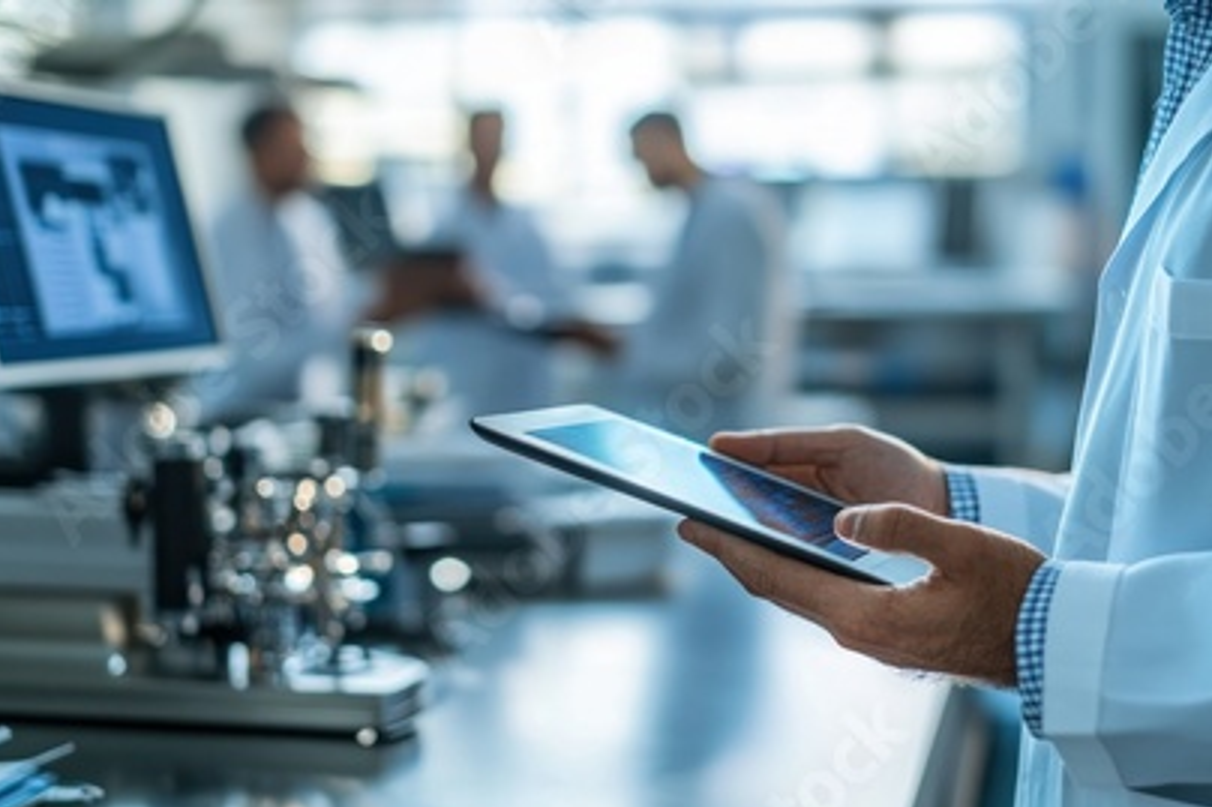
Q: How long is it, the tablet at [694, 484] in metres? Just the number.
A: 0.23
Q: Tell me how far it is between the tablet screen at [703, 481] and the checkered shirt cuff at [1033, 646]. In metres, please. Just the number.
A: 0.21
